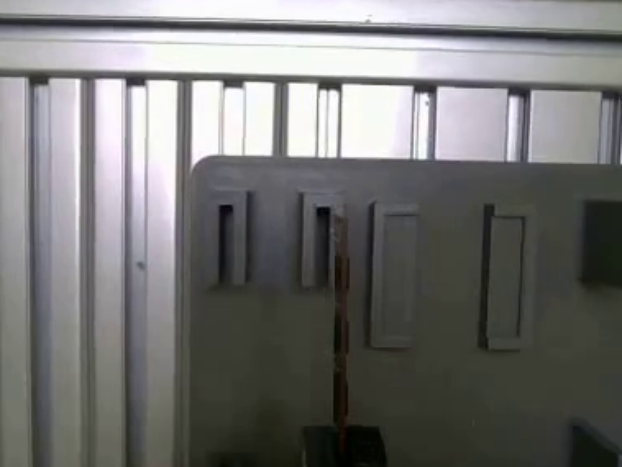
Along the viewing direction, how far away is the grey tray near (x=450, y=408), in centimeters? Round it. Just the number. 27
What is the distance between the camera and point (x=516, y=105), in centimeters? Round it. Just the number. 28
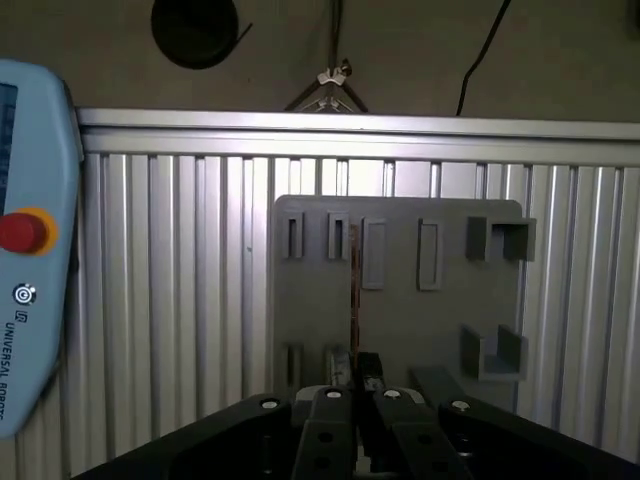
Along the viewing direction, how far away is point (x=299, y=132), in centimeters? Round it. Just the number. 33
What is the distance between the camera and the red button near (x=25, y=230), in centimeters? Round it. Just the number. 28
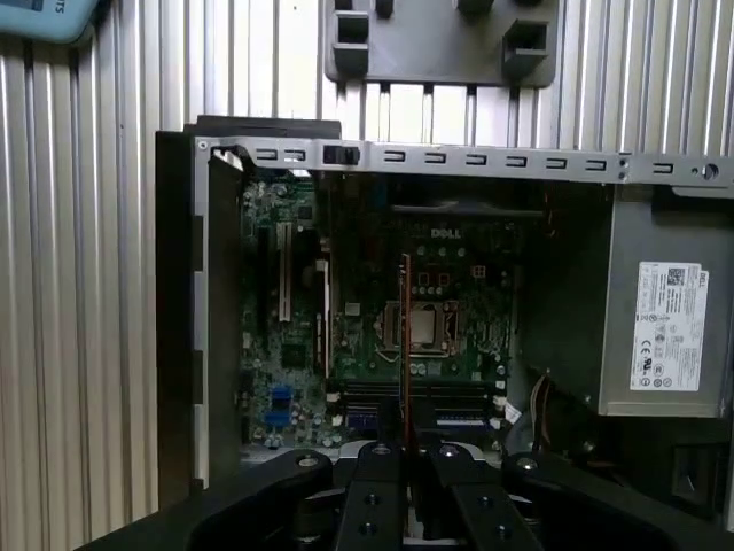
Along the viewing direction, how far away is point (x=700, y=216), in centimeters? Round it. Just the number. 26
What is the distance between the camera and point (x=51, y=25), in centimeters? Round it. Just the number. 36
